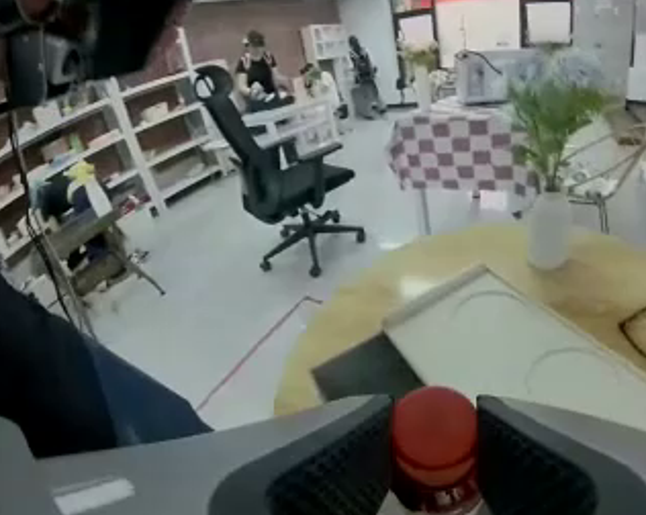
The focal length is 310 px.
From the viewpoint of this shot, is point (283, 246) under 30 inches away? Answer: No.
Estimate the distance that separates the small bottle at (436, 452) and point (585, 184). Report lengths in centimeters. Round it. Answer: 140 centimeters.
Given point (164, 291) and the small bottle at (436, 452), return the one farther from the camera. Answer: Point (164, 291).
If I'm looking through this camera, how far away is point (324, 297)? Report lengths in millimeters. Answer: 1646 millimeters.
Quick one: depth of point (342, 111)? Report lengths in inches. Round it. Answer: 198 inches.
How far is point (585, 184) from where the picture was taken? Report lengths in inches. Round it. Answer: 37 inches.
